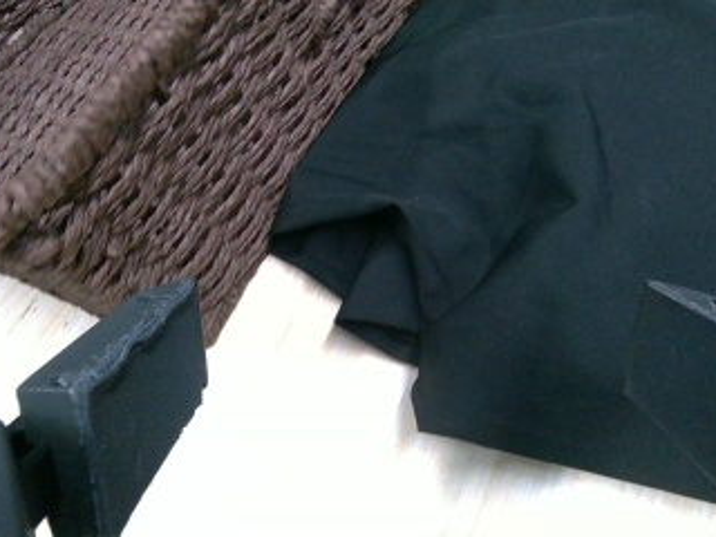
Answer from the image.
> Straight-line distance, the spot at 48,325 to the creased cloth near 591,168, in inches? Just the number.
10.4
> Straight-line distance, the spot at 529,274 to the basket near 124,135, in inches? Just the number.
5.5
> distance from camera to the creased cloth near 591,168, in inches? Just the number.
7.3
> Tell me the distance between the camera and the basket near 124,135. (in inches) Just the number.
5.6
